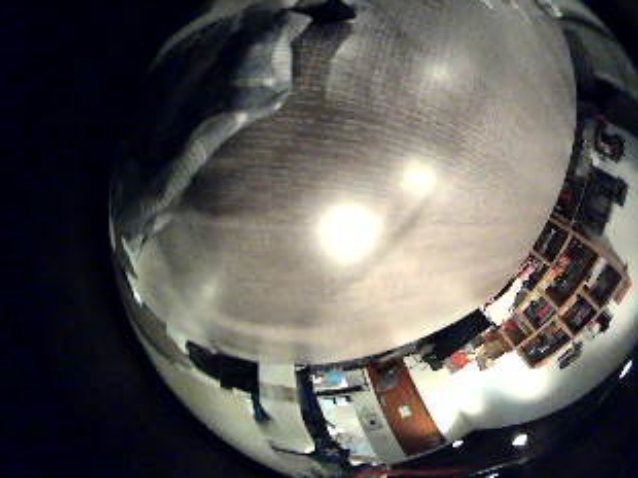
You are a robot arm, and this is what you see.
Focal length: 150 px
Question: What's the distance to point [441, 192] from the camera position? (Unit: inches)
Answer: Looks like 2.7 in.

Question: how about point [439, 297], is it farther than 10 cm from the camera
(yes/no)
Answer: yes

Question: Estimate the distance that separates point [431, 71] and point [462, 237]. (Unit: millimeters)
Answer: Around 124 mm, point to point.

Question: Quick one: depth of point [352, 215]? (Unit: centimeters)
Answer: Estimated at 8.2 cm.

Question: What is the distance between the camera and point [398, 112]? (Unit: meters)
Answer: Its depth is about 0.048 m.

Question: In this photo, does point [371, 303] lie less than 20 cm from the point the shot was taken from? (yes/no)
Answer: yes

